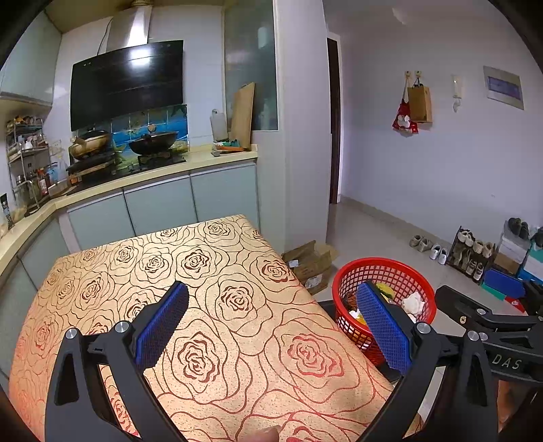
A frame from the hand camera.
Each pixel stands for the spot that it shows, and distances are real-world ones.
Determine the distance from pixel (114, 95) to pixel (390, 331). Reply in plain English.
Best guess: 164.8 cm.
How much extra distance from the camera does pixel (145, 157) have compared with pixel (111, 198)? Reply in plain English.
Depth difference is 25.9 cm.
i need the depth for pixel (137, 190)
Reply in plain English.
The camera is 88.3 cm from pixel (137, 190).
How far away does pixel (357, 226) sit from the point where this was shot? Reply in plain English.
Roughly 195.2 cm from the viewpoint.
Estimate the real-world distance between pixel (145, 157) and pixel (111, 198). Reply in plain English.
Roughly 38.4 cm in a straight line.
